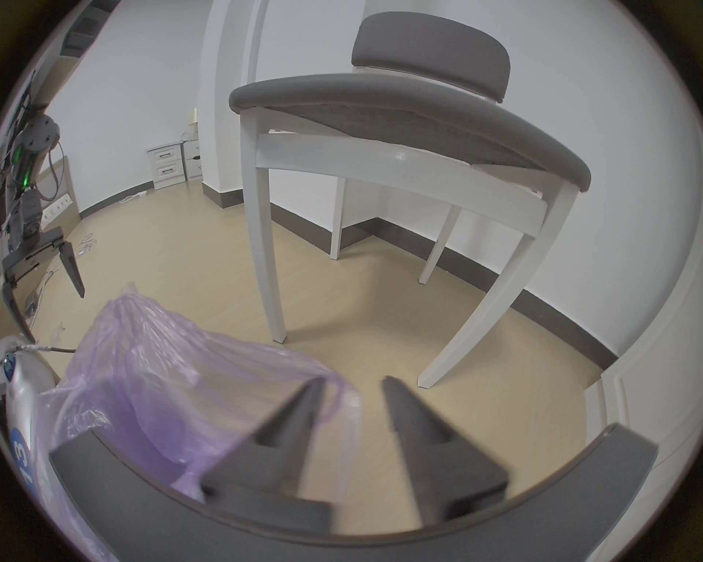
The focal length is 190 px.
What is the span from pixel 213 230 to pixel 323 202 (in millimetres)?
568

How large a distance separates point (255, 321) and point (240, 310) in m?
0.062

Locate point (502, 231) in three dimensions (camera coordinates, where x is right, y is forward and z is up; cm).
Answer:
(52.1, 53.1, 17.1)

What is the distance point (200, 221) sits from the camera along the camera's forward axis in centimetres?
81.8

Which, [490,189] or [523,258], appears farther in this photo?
[523,258]

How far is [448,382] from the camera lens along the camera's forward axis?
0.367m

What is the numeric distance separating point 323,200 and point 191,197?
4.344 feet

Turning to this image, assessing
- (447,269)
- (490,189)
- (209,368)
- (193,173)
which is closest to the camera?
(490,189)

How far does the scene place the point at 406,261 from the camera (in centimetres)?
73.9

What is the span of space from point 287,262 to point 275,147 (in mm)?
494

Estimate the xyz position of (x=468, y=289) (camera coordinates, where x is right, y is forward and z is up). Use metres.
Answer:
(0.446, 0.653, -0.030)

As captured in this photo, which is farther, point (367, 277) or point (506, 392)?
point (367, 277)

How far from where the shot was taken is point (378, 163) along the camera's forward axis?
15.2 centimetres

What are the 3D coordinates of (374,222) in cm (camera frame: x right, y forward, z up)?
(10.4, 82.5, 26.5)

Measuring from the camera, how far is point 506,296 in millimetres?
190

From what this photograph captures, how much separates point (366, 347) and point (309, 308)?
0.180 m

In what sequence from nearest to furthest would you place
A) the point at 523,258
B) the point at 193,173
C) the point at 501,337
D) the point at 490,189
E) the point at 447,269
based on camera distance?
the point at 490,189 → the point at 523,258 → the point at 501,337 → the point at 447,269 → the point at 193,173

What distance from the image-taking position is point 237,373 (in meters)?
0.324

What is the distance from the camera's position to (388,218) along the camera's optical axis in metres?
0.793

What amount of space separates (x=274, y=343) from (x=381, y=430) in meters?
0.284

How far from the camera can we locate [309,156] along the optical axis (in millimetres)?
163

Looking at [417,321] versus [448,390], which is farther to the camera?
[417,321]

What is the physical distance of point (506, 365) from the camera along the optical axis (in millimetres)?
404
